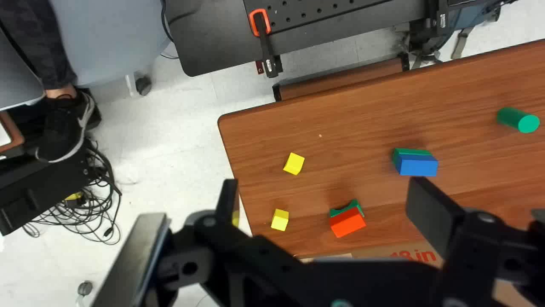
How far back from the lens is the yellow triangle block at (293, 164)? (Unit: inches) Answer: 24.5 inches
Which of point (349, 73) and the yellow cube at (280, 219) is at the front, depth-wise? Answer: The yellow cube at (280, 219)
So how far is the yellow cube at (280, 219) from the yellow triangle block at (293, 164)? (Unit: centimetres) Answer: 12.7 centimetres
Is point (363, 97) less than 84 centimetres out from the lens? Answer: Yes
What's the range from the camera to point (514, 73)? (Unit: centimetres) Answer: 51.3 centimetres
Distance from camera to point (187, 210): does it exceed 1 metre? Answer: Yes
